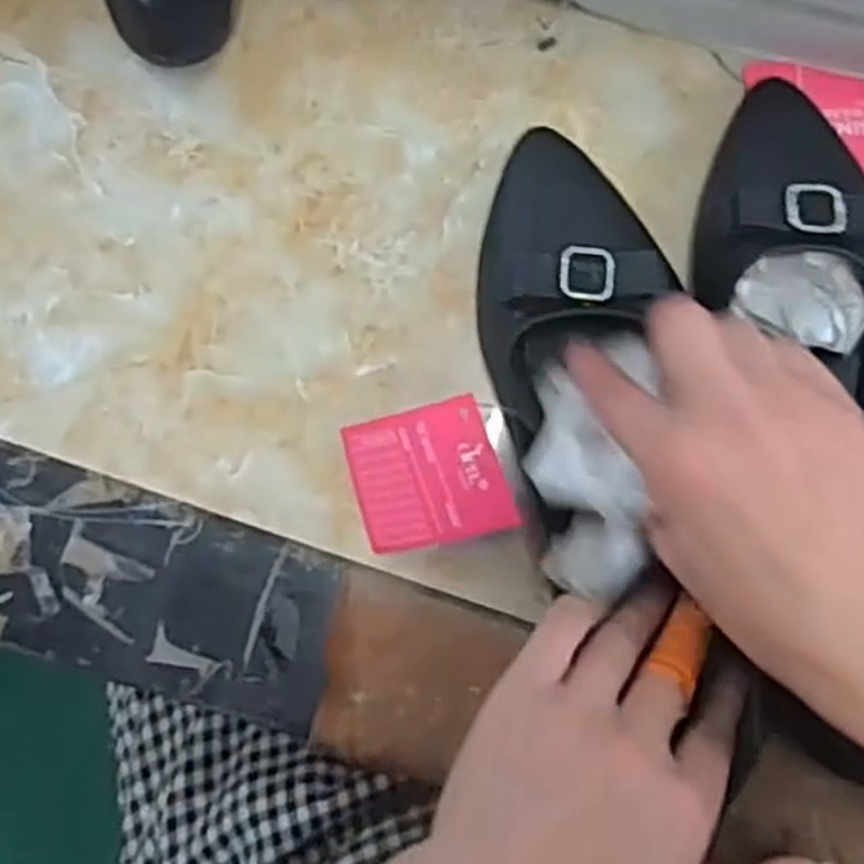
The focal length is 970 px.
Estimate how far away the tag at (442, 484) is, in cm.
39.1
